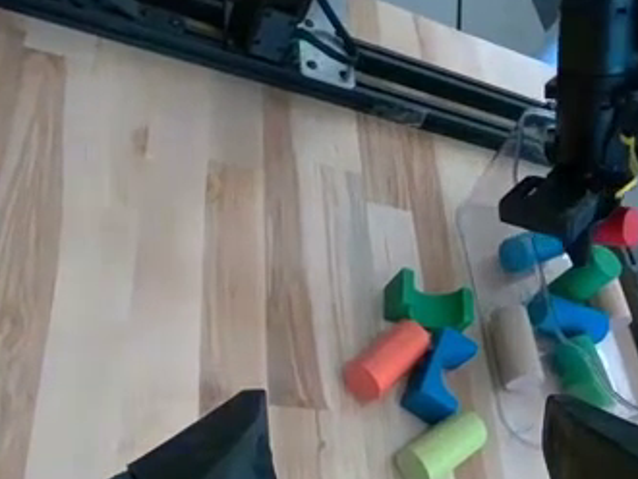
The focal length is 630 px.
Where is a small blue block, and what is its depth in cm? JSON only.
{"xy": [430, 400], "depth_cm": 42.0}
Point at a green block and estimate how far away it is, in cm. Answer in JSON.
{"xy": [437, 309], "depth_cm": 47.3}
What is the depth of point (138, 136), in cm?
44.9
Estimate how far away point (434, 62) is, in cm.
65.1
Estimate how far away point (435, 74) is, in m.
0.616
